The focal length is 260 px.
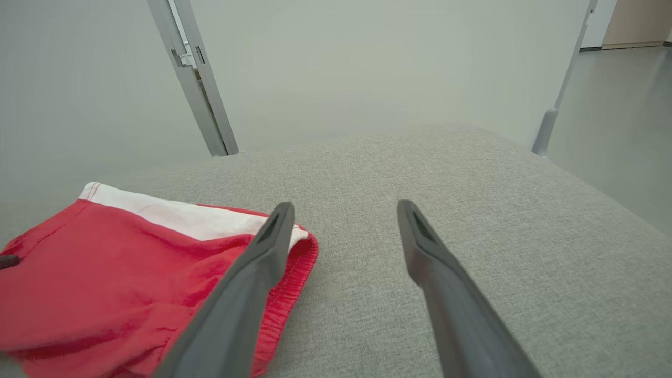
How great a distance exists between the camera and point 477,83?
69.3cm

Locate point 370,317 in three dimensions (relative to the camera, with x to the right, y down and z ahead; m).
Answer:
(0.023, 0.086, 0.172)

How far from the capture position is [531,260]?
0.644ft

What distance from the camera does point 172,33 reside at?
0.538 m

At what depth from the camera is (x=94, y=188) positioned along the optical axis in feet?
0.955

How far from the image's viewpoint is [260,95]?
0.634 metres

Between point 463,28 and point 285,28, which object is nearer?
point 285,28

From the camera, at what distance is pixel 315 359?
0.509 feet

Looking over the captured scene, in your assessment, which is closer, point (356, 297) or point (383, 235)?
point (356, 297)

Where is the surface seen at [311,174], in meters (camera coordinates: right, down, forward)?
(-0.030, -0.018, 0.323)

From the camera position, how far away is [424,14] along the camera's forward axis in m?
0.586

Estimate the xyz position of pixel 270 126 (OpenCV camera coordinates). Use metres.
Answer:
(-0.171, -0.162, 0.682)

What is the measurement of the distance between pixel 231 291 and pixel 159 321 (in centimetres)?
14.9

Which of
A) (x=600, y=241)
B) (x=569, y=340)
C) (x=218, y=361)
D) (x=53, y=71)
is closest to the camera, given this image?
(x=218, y=361)

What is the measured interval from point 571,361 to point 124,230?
0.361 meters

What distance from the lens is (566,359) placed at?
0.467 feet

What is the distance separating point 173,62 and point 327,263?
0.609 metres

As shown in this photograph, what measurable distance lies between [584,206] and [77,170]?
1.017 meters

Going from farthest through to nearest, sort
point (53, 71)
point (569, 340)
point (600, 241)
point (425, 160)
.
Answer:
point (53, 71)
point (425, 160)
point (600, 241)
point (569, 340)

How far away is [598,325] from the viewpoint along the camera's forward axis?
15.5cm

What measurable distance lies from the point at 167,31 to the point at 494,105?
0.845 meters

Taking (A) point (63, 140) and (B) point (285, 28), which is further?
(A) point (63, 140)

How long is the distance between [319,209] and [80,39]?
664 mm
